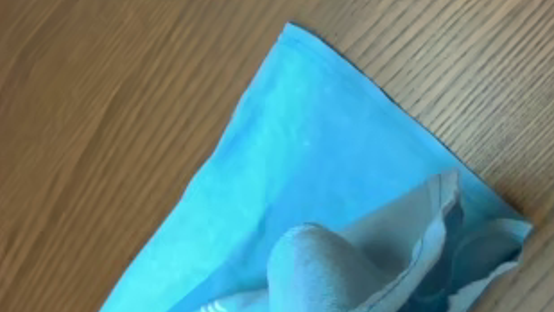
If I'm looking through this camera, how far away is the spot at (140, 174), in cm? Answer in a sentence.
The distance from the camera to the spot at (140, 174) is 47.1 cm.

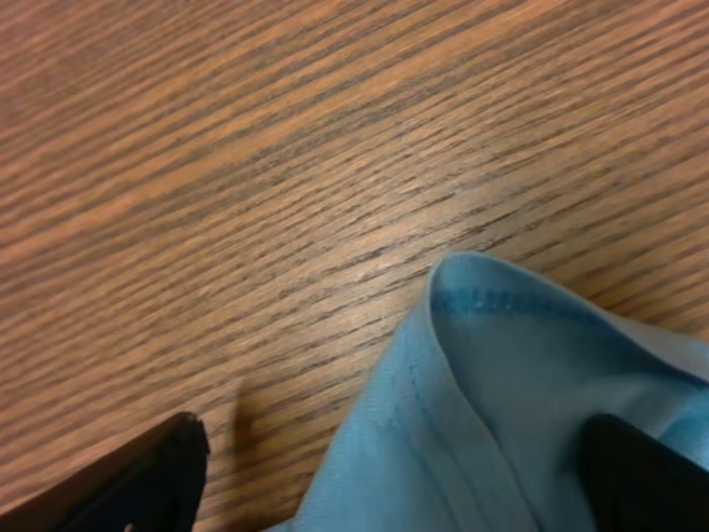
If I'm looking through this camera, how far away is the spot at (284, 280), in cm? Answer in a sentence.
The distance from the camera to the spot at (284, 280) is 11.5 cm.

